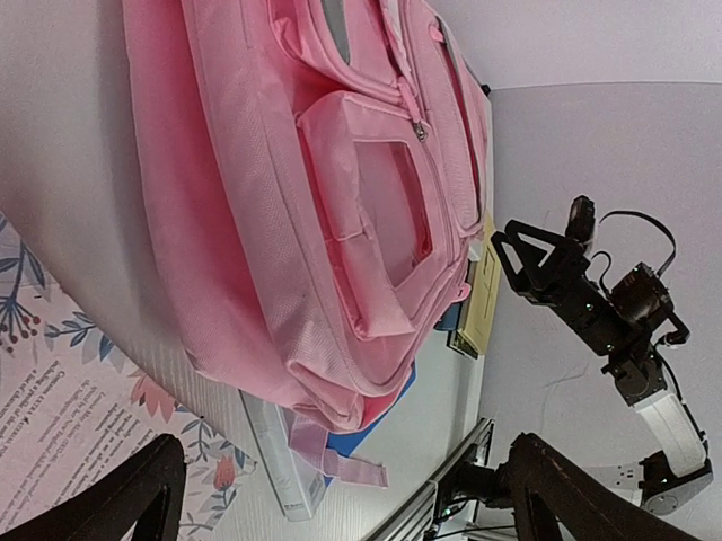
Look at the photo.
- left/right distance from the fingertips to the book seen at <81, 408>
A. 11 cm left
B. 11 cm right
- A
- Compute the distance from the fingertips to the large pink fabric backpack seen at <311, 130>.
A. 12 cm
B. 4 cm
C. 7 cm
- A
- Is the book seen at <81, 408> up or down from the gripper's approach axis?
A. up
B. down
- B
